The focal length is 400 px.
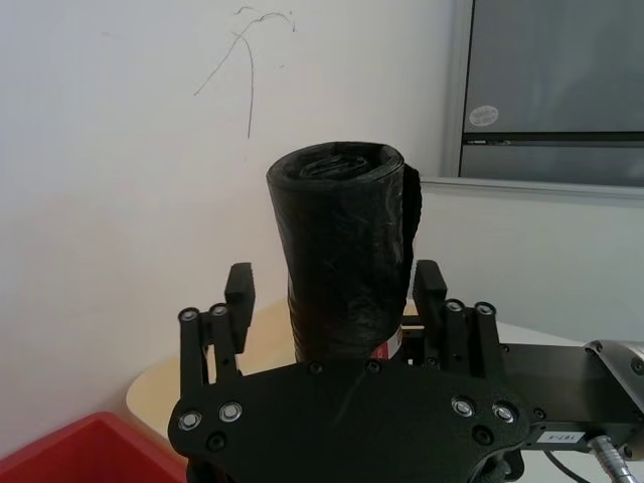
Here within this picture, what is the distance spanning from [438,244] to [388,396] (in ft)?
2.388

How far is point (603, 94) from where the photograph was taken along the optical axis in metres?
0.853

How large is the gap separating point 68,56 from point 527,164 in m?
0.942

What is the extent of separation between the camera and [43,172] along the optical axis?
0.294 meters

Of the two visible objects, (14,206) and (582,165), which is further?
(582,165)

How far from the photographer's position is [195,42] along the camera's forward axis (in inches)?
15.52

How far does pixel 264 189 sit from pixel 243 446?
446mm

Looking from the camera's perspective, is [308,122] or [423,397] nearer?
[423,397]

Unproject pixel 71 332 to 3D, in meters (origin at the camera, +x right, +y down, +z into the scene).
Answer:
(-0.207, 0.075, 0.326)

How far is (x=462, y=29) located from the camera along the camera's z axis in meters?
0.975

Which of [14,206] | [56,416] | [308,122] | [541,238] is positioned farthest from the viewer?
[541,238]

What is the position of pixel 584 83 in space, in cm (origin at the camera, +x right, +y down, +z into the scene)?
(58.1, -35.3, 86.5)

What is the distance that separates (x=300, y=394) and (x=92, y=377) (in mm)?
317

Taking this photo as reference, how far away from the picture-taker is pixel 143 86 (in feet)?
1.159

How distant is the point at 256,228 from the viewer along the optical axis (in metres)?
0.520

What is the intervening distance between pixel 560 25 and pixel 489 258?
1.850 feet

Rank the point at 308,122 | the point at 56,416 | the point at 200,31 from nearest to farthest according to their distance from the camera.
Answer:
the point at 56,416 < the point at 200,31 < the point at 308,122

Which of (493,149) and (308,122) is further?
(493,149)

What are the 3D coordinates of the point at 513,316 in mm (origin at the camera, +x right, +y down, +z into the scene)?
(372, 143, 760)

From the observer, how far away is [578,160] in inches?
35.24

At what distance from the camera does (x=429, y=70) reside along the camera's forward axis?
97.4 cm

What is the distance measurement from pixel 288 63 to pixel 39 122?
0.321 meters

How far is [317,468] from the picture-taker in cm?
9.1
